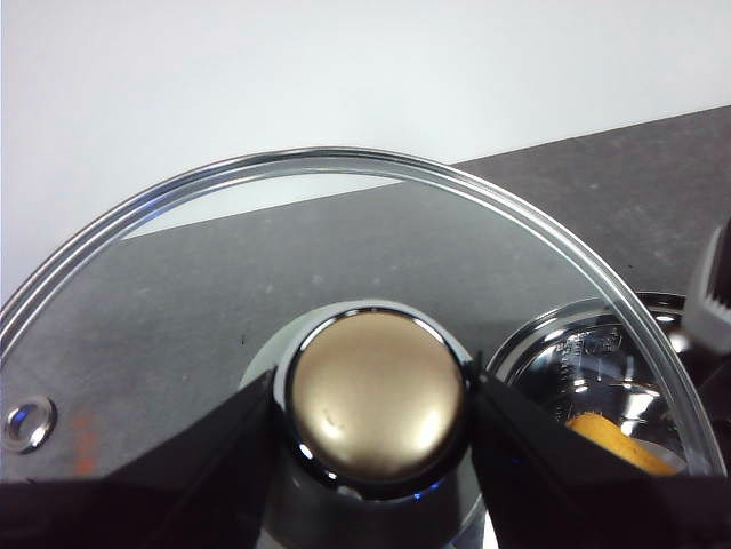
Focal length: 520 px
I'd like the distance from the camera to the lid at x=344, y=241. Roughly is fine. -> 0.74 meters.
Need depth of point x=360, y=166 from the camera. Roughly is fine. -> 0.20 meters.
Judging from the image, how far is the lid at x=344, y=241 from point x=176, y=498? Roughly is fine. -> 0.67 meters.
